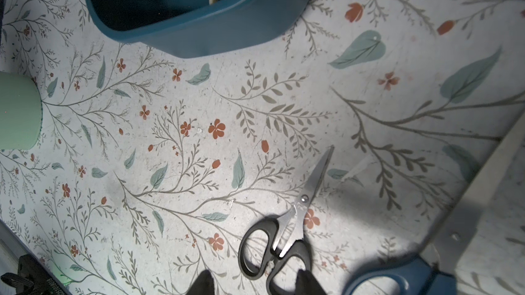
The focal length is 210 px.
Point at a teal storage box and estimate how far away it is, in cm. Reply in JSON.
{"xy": [152, 13], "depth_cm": 19.1}
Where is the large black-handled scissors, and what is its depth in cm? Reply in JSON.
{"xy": [294, 247], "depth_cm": 15.5}
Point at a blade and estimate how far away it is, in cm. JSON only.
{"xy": [455, 232], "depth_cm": 11.8}
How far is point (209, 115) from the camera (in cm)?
18.8
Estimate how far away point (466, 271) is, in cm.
12.2
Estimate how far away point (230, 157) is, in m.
0.181
